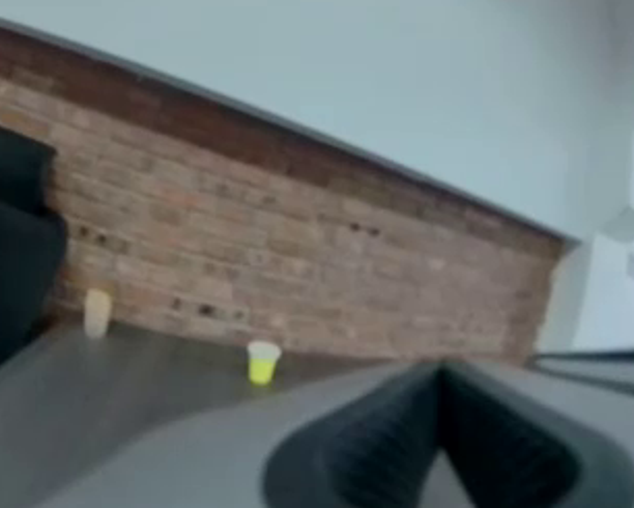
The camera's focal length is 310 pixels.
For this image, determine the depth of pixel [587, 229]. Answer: 109.9 cm
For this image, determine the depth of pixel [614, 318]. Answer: 116.1 cm
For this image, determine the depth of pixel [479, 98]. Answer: 88.4 cm
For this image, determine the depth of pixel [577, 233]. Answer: 108.0 cm
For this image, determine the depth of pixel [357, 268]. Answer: 100.8 cm
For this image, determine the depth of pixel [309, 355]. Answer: 98.9 cm
